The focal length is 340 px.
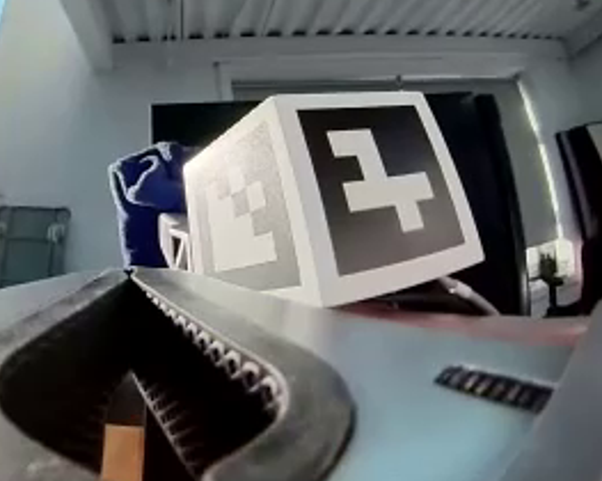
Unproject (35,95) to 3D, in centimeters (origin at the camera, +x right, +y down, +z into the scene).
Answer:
(-229.0, -118.2, 226.9)

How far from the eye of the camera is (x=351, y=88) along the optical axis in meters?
3.471

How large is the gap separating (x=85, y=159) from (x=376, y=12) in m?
2.908

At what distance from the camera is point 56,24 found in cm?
230.7

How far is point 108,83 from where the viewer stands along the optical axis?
2.506 meters

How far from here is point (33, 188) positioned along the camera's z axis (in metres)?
2.286

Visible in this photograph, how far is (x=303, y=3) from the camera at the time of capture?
2532mm

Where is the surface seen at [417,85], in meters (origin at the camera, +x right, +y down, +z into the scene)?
(1.318, -1.487, 3.681)

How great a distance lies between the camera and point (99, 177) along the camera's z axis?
2481 millimetres

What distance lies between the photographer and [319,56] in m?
3.089

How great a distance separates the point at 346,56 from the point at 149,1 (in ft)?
6.343

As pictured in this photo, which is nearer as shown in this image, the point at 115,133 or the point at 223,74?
the point at 115,133

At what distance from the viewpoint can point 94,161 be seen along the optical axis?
97.16 inches

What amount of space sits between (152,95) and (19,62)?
143.6 cm

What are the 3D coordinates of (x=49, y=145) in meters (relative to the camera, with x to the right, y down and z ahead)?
(-2.056, -0.685, 2.329)

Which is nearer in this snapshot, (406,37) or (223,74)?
(223,74)

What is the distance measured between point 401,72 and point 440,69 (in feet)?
1.595

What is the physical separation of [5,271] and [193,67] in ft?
8.044

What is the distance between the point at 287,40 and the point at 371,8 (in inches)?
32.27

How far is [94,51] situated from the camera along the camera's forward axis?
7.055 feet
